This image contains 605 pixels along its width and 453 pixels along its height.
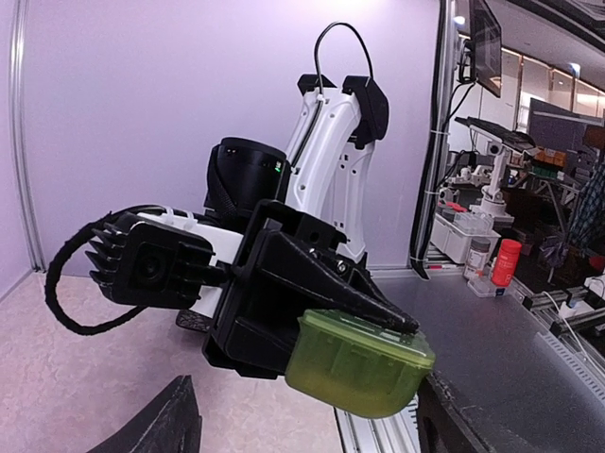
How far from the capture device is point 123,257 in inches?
4.37

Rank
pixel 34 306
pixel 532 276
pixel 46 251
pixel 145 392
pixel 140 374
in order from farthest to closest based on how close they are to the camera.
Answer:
pixel 532 276 → pixel 46 251 → pixel 34 306 → pixel 140 374 → pixel 145 392

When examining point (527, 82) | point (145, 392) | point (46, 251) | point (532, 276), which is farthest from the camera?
point (527, 82)

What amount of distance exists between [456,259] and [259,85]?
0.682 meters

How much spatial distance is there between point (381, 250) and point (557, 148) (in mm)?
3713

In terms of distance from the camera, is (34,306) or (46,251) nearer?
(34,306)

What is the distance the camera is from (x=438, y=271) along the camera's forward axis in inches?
32.77

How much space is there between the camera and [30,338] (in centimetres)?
45.1

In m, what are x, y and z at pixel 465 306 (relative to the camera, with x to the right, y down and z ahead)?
(0.363, 0.177, 0.675)

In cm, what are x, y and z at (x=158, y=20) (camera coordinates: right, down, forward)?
(-30.9, -44.1, 57.0)

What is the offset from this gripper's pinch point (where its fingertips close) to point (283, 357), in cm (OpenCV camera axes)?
(-1.1, 1.0, 5.3)

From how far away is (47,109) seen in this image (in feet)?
1.963

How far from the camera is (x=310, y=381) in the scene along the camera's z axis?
9.1cm

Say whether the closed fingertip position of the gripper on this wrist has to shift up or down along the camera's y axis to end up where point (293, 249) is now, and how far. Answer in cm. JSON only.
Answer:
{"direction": "up", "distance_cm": 4.0}

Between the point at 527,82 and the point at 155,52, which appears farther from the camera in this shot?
the point at 527,82

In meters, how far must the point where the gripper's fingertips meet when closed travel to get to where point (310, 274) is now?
0.059

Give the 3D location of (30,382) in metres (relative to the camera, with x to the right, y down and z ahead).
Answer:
(-0.430, 0.246, 0.361)

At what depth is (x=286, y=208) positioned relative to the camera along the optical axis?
0.605 ft

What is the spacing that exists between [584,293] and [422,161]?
61.1 centimetres

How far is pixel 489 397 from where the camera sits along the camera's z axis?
422mm

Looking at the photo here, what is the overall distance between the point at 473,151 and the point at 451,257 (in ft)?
1.001

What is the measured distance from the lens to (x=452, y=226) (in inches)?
34.49

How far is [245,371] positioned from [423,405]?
0.121m

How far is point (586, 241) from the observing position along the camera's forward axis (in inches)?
89.35

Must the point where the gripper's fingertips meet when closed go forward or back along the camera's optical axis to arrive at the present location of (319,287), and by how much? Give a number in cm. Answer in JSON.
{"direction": "forward", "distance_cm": 4.7}

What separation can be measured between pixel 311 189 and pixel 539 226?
13.539 ft

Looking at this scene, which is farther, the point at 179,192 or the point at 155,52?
the point at 179,192
